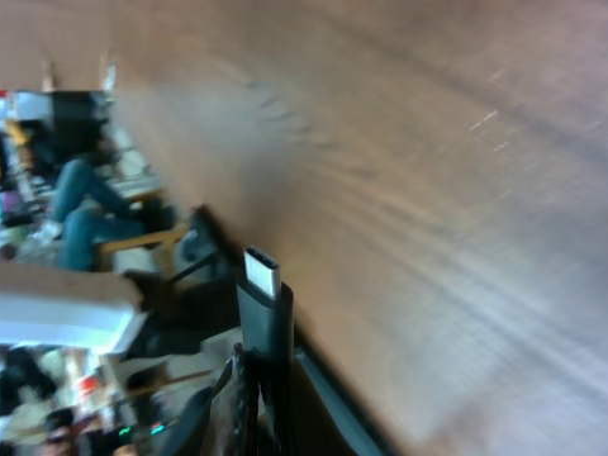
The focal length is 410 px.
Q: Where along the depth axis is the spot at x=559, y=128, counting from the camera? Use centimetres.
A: 22.9cm.
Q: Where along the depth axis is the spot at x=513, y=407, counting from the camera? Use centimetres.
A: 28.0cm.
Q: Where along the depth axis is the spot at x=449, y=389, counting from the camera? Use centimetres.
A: 31.7cm.
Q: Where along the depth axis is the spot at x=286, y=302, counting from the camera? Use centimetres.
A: 8.7cm.
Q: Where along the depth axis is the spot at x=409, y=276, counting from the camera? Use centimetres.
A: 32.4cm.
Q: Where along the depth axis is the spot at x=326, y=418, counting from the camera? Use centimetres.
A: 6.6cm.
